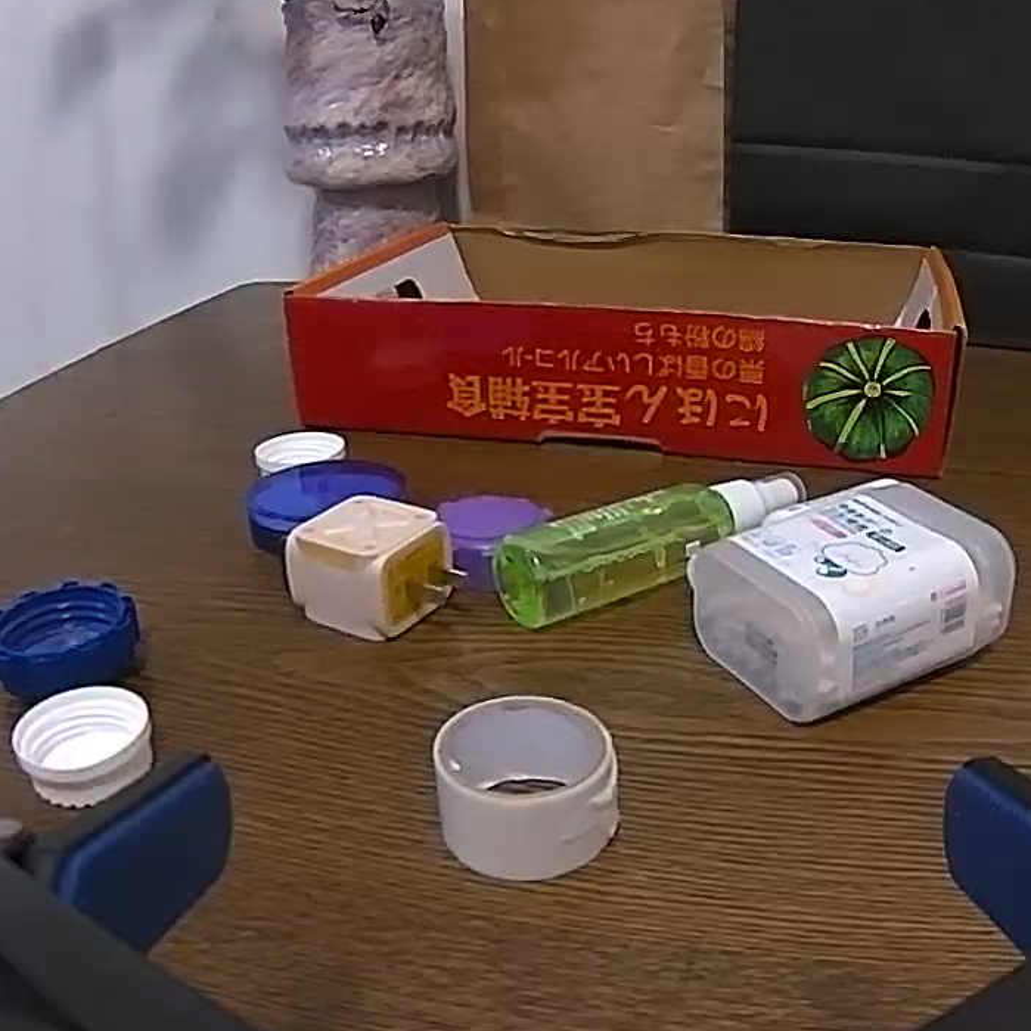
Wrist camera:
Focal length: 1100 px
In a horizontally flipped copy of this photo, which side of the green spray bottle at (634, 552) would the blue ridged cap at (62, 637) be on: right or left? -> Right.
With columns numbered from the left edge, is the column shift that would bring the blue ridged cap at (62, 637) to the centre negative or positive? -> Positive.
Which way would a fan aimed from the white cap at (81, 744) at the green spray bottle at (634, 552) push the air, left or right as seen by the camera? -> Right.
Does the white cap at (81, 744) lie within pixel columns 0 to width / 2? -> Yes.
